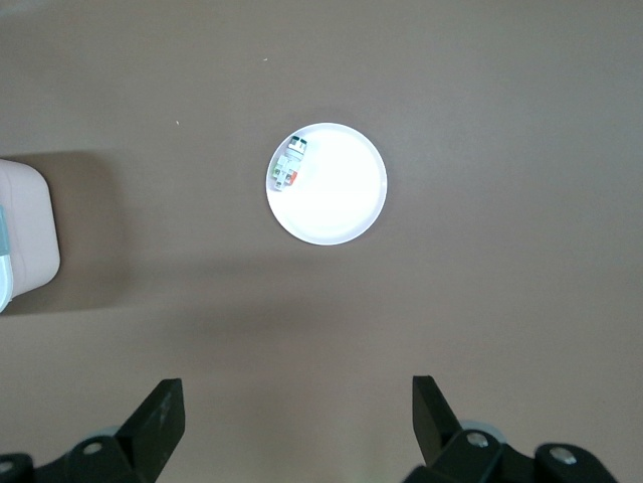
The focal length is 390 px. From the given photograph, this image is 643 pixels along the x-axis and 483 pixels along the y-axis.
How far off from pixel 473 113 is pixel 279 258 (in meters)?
0.374

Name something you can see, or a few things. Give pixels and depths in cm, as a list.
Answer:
- pink plate [341,201]: 60.9 cm

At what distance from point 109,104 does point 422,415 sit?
0.657 metres

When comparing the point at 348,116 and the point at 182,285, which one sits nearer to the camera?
the point at 348,116

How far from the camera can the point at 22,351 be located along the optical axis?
0.655 meters

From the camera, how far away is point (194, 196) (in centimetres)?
61.7

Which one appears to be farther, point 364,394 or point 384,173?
point 364,394

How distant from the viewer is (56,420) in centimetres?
66.8

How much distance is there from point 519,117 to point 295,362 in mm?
524

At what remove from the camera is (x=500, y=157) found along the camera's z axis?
23.49 inches

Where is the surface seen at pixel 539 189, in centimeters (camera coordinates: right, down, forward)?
(33.5, -8.3, 60.1)

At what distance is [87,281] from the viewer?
63.8 cm

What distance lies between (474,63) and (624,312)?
0.461 metres

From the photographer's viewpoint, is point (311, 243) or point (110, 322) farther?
point (110, 322)

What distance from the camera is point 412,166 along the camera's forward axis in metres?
0.602

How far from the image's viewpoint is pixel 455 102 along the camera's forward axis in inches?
23.19

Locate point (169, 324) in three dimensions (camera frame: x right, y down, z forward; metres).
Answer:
(-0.256, 0.135, 0.642)

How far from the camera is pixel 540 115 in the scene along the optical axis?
58.8cm
